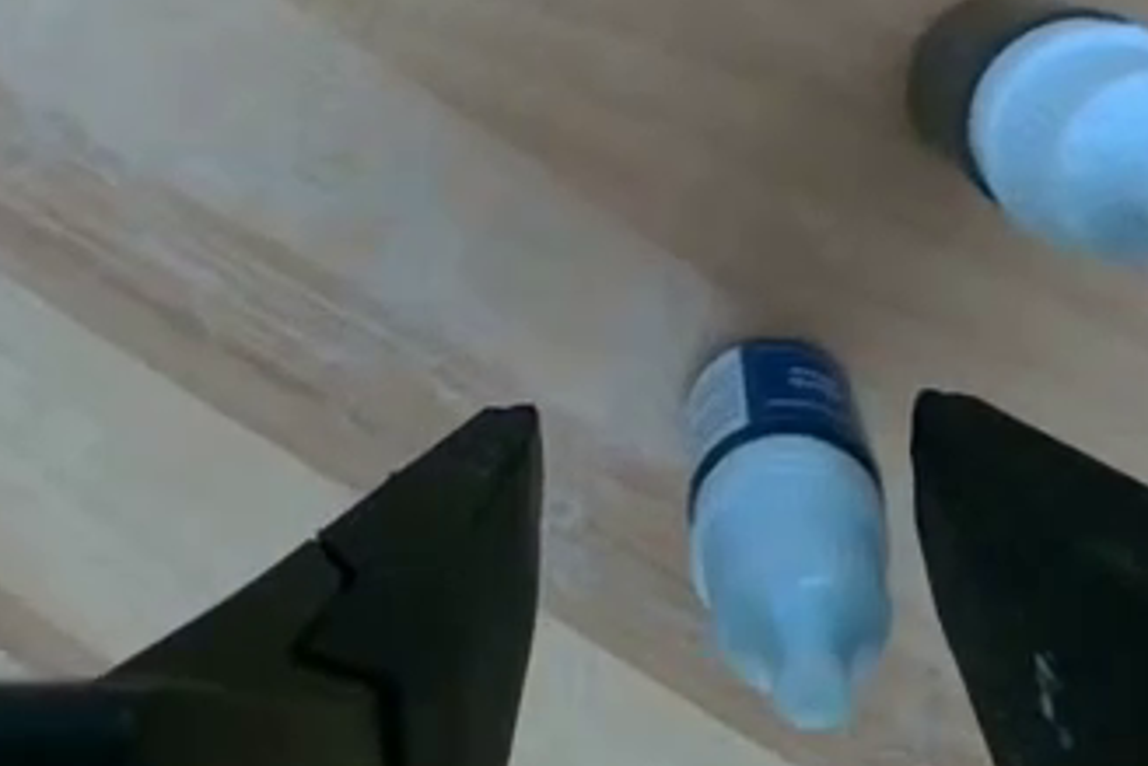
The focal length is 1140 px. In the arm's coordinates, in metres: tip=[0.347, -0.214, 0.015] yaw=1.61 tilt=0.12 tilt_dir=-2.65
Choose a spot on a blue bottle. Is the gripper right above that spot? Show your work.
Blue bottle: pixel (785, 522)
Where the gripper would land: (719, 427)
Error right in the image: about 0.005 m
Error up in the image: about -0.002 m
Image right, in the arm's axes = (cos(yaw), sin(yaw)) = (cos(1.61), sin(1.61)) = (-0.039, 0.999)
Image up, in the arm's axes = (-sin(yaw), cos(yaw)) = (-0.999, -0.039)
Move = error right * image right + error up * image up = 0.005 * (-0.039, 0.999) + (-0.002) * (-0.999, -0.039) = (0.002, 0.005) m
Target = tip + move = (0.347, -0.214) + (0.002, 0.005) = (0.349, -0.209) m
Distance to move = sqrt(0.002^2 + 0.005^2) = 0.005 m
Lined up (within 0.02 m)? 0.005 < 0.02, so yes
